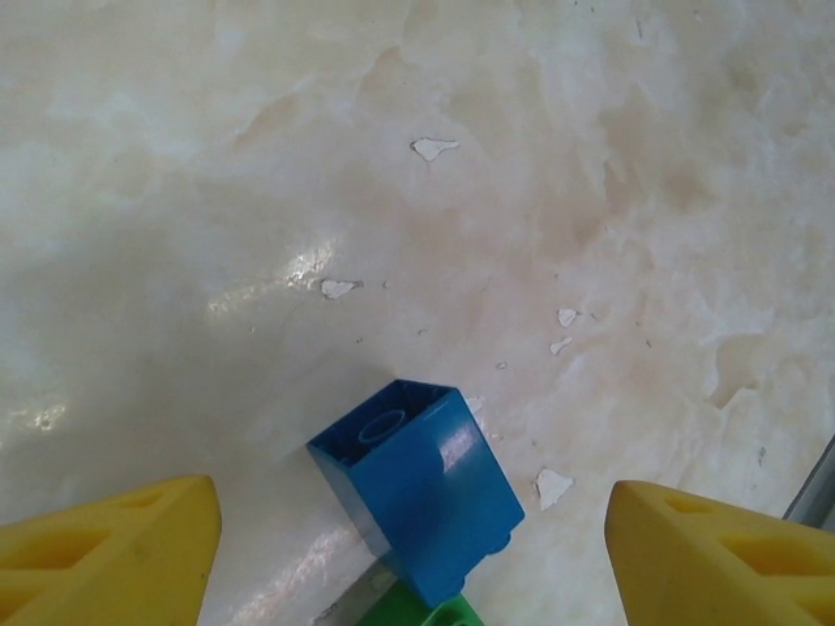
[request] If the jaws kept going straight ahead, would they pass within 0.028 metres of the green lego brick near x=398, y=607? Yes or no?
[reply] No
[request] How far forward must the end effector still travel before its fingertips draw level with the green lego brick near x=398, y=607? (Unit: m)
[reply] Approx. 0.017 metres
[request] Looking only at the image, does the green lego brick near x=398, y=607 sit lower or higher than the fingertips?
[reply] Lower
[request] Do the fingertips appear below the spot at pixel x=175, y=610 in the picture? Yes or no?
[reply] No
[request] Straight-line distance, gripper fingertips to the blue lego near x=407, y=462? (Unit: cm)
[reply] Approx. 2.0 centimetres
